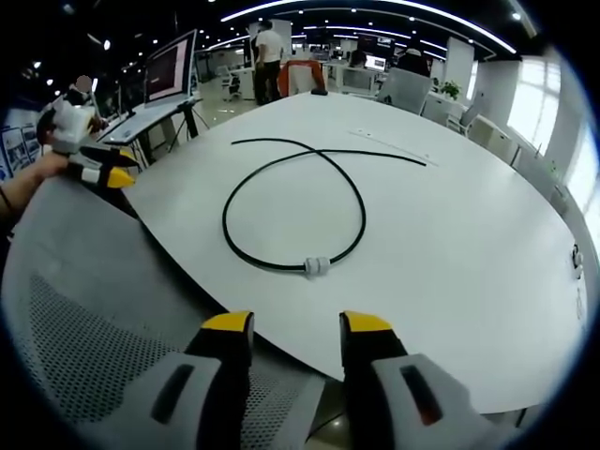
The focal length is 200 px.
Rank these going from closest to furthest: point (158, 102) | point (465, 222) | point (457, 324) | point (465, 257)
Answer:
1. point (457, 324)
2. point (465, 257)
3. point (465, 222)
4. point (158, 102)

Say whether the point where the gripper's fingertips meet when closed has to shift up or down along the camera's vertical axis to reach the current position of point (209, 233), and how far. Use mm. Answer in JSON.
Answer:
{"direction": "up", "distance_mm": 51}

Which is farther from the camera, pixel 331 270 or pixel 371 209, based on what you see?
pixel 371 209

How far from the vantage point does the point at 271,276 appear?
9.93 inches

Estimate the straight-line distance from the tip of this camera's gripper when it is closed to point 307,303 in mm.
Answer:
108

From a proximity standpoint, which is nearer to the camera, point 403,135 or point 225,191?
point 225,191

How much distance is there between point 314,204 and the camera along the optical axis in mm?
338

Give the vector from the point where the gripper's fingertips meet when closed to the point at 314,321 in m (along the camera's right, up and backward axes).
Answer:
(0.012, -0.048, -0.088)

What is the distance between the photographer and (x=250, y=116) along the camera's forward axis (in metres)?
0.666

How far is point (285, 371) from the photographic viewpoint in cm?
17.2

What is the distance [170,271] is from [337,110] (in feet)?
2.650

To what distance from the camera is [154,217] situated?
323mm

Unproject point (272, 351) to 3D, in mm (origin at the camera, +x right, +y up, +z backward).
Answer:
(-32, -139, -190)

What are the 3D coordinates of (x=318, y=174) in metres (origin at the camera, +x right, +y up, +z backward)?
(0.036, 0.108, -0.396)

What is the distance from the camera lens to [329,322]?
21.2 centimetres

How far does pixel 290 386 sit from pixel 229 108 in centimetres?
433.0

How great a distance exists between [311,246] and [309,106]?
723 mm

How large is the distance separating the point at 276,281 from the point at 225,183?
0.799 feet

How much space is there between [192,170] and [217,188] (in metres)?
0.129

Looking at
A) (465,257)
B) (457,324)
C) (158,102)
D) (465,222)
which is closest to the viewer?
(457,324)

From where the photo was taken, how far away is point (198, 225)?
30.9 centimetres

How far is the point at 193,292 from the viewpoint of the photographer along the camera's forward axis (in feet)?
0.777

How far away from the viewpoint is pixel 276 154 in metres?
0.455

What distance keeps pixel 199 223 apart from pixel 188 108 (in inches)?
16.42

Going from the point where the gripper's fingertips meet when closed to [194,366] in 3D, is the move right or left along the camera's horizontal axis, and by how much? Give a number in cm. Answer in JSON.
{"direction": "left", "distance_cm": 4.3}

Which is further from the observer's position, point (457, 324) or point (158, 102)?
point (158, 102)

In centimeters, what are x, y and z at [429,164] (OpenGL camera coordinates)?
(36.5, 17.8, -45.5)
